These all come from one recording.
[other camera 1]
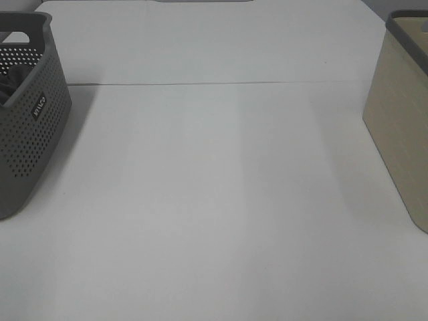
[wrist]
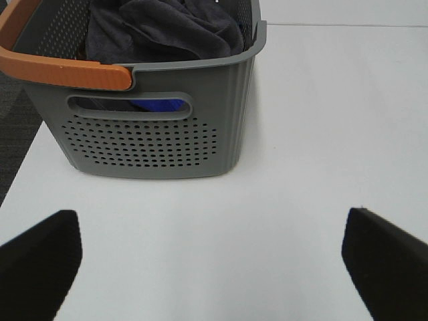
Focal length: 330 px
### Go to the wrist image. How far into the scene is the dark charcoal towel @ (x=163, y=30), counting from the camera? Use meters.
0.504

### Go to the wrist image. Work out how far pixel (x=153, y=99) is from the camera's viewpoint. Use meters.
0.309

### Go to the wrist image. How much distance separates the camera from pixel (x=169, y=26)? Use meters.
0.497

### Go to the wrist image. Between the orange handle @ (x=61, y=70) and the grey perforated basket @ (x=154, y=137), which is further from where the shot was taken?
grey perforated basket

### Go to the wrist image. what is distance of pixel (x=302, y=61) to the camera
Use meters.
0.605

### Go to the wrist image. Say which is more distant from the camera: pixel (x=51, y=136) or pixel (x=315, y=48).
pixel (x=315, y=48)

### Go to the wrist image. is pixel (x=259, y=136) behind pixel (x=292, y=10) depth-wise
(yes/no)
No.

